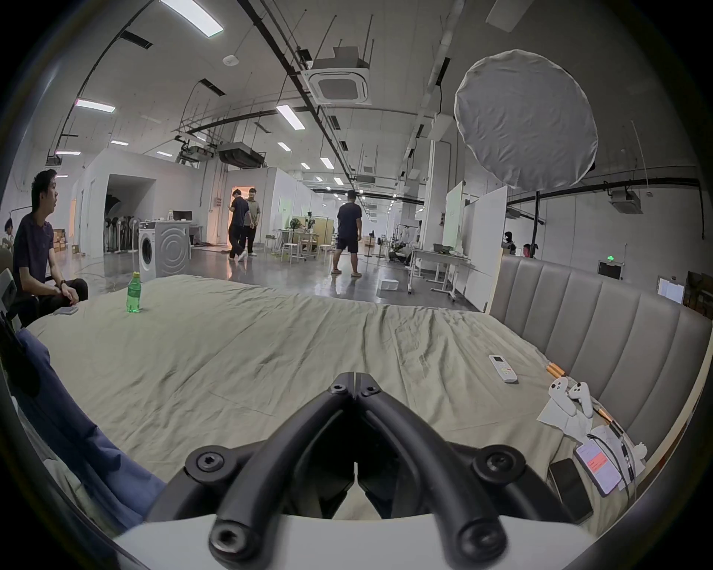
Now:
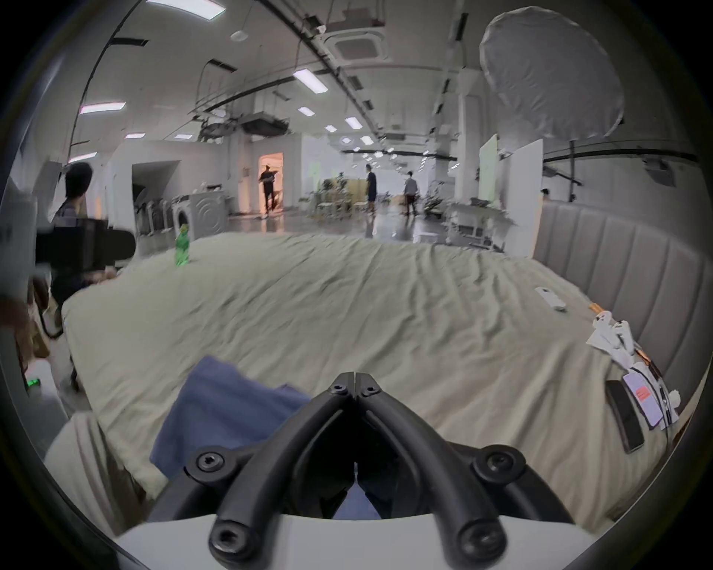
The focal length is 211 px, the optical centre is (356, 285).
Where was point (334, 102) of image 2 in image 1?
[310, 141]
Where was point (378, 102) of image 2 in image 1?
[353, 143]
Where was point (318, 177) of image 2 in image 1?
[287, 214]
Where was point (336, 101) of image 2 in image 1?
[313, 139]
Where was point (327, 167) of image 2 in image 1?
[297, 205]
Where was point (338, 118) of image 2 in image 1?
[312, 156]
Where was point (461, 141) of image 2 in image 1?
[429, 186]
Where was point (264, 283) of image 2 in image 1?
[203, 356]
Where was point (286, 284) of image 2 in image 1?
[224, 360]
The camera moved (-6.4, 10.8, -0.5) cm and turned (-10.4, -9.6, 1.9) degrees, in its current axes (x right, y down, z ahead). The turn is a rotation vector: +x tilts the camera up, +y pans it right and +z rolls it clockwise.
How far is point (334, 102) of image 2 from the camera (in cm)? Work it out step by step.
Same point in image 1: (310, 141)
Lens distortion: too large to triangulate
Depth by eye ~ 537.2 cm
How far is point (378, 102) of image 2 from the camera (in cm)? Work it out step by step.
Same point in image 1: (353, 143)
Lens distortion: too large to triangulate
Depth by eye ~ 556.2 cm
